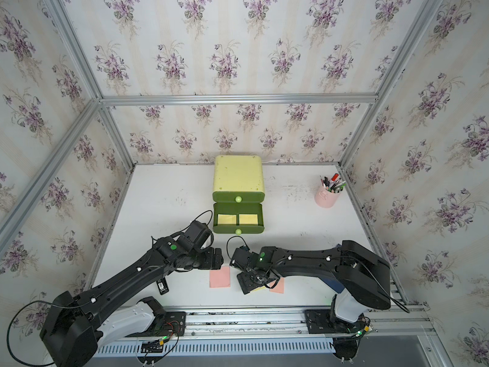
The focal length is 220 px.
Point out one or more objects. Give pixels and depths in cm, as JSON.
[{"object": "pens in cup", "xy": [335, 184], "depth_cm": 101.5}]
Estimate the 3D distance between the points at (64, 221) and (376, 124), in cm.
133.6
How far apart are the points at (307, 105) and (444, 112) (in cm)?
47.6
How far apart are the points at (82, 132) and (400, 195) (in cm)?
125.4
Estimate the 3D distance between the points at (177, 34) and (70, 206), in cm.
73.5
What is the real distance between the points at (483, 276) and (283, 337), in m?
0.59
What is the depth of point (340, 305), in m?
0.59
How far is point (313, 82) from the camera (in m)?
0.95
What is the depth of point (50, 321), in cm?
41.1
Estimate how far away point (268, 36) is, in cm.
81.8
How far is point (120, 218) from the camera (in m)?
1.03
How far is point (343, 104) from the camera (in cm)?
102.2
